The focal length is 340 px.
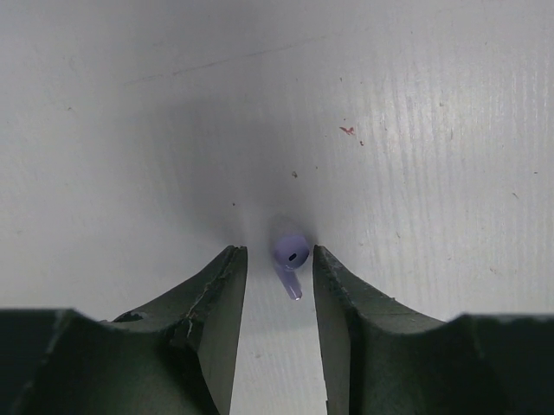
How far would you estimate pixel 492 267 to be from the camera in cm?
14.9

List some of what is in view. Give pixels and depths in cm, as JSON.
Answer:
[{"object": "lavender earbud", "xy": [293, 252], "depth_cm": 14.9}]

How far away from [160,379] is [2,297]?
170 millimetres

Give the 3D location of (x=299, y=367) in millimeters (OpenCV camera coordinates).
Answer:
(11, 81, 176)

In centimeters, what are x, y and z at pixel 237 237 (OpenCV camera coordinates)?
(-1.8, 1.2, 15.2)

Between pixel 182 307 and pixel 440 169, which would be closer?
pixel 182 307

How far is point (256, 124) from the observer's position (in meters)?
0.135

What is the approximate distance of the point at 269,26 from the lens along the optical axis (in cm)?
12.2

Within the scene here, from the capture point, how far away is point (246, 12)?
0.121 m

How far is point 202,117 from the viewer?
13.5cm

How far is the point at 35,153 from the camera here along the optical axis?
0.476ft

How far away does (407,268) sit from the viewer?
152 mm

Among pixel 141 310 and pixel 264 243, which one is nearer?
pixel 141 310

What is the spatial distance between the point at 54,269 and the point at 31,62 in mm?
94

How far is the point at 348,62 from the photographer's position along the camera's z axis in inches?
4.89

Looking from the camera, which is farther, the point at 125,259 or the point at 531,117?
the point at 125,259

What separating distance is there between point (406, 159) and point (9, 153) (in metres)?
0.168

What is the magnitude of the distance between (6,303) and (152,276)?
0.276 ft
